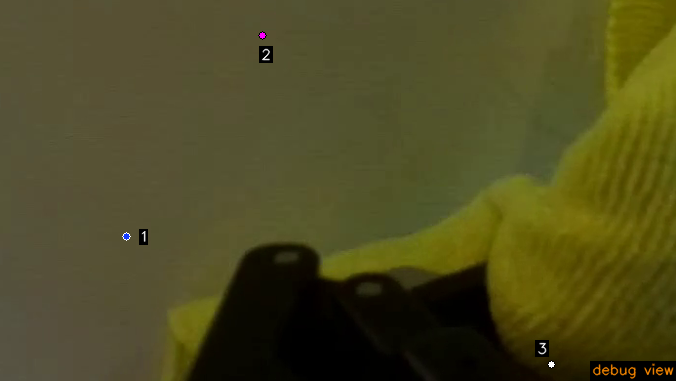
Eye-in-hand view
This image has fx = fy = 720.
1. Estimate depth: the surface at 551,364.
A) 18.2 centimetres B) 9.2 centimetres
B
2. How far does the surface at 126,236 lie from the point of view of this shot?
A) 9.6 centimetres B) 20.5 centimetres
B
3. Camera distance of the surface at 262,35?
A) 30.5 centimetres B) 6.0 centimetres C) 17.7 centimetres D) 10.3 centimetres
C
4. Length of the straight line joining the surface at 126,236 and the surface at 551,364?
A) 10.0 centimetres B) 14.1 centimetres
B
